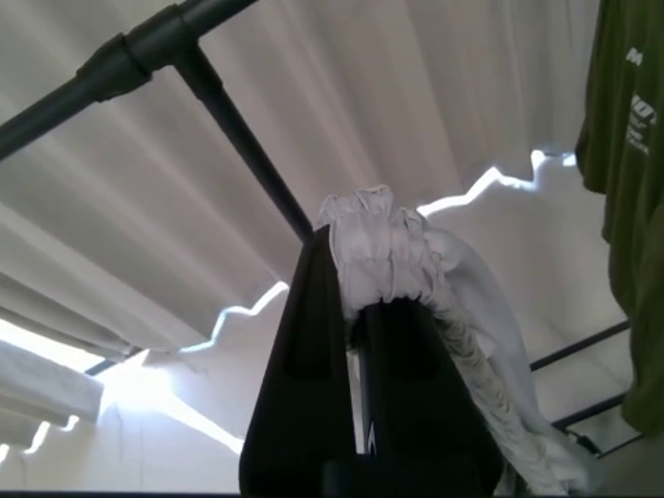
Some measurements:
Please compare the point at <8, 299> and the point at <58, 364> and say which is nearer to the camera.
point at <8, 299>
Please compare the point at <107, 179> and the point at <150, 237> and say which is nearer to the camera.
point at <107, 179>
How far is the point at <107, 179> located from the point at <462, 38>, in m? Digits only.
0.95
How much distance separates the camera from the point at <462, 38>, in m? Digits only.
1.13
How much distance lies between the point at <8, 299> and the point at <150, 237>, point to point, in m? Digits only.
0.45
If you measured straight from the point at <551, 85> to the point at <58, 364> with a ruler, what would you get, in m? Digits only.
1.81
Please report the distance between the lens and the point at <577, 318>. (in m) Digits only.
1.18
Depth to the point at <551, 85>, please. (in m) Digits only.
1.27
